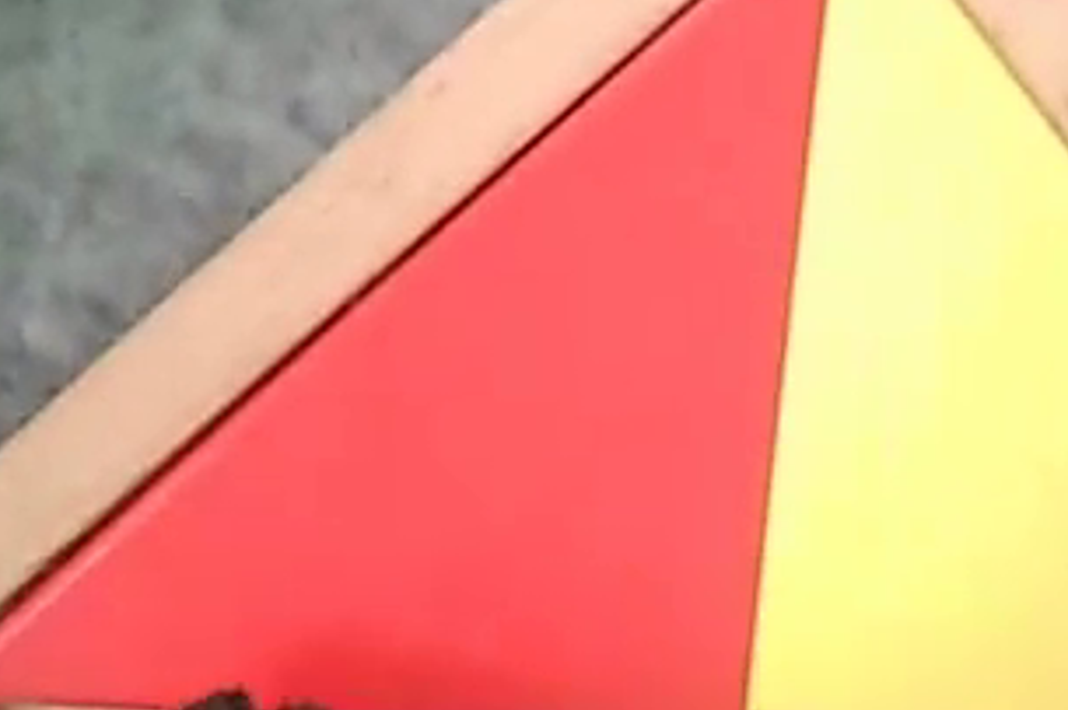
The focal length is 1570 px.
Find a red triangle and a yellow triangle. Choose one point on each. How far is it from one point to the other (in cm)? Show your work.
Red triangle: at (481, 515), depth ≈ 13.2 cm
Yellow triangle: at (1052, 526), depth ≈ 13.3 cm
Difference in the image plane ≈ 4.8 cm
Depth difference = 13.3 − 13.2 = 0.1 cm
Distance = √(difference in the image plane² + depth difference²) = √(4.8² + 0.1²) = 4.8 cm
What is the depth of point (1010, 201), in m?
0.129
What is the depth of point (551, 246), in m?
0.128
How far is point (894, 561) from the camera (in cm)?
13.3
